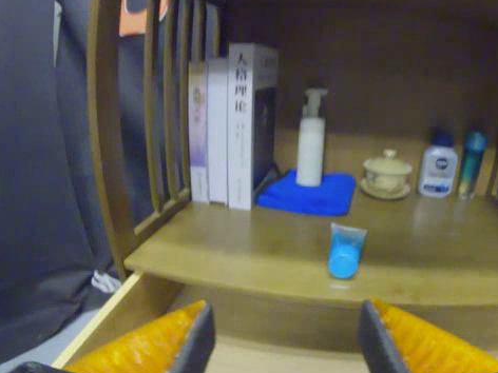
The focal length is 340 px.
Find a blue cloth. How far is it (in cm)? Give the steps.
Position in the image: (320, 201)
Opposite edges: (263, 190), (353, 196)
Apparent size = sqrt((353 - 263)^2 + (196 - 190)^2) = 90 px
Actual size ≈ 14.0 cm
Depth = focal length * actual size / apparent size = 340 * 14.0 / 90 = 52.9 cm
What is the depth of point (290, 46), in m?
0.555
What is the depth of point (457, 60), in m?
0.515
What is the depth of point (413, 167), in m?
0.597
